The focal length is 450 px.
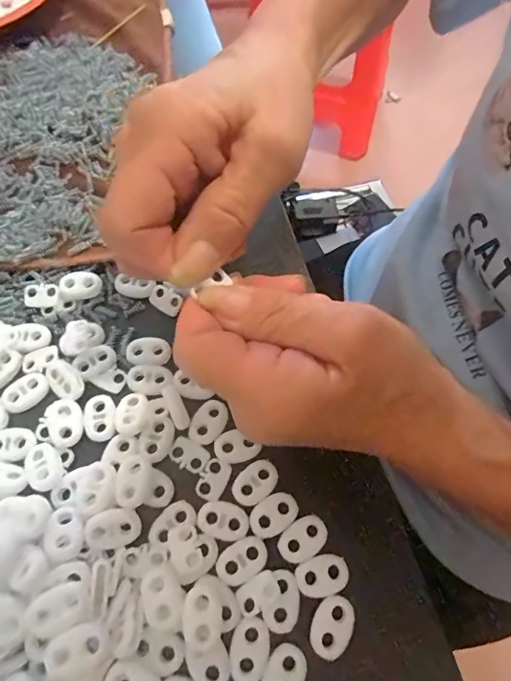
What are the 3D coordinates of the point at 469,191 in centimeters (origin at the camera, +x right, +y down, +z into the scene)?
(11.9, -8.3, 25.0)

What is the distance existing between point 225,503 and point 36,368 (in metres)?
0.12

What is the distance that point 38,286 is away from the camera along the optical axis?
0.797ft

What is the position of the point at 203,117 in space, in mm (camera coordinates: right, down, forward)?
(-18, -77, 156)

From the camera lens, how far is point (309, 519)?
20.0cm

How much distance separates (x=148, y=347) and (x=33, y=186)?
0.13 meters

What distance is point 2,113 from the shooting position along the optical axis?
294mm

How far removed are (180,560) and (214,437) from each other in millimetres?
54

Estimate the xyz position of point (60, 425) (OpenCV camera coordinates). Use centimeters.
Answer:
(-9.2, 4.0, 21.3)

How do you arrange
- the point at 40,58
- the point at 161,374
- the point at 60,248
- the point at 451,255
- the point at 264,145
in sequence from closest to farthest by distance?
the point at 264,145 → the point at 161,374 → the point at 60,248 → the point at 451,255 → the point at 40,58

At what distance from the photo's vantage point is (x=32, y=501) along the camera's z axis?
7.43 inches

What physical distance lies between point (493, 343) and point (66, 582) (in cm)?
25.1

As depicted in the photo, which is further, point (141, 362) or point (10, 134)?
point (10, 134)

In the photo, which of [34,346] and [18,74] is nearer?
[34,346]

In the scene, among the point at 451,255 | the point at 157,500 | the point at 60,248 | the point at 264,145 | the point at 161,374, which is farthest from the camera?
the point at 451,255

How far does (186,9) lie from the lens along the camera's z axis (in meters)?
0.39

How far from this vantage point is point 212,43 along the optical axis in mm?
416

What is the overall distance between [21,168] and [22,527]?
0.21 metres

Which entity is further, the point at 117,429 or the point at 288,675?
the point at 117,429

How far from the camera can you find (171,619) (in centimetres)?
17.4

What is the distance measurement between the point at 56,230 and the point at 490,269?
24.1cm

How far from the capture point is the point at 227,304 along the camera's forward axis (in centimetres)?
17.7

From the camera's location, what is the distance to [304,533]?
197mm
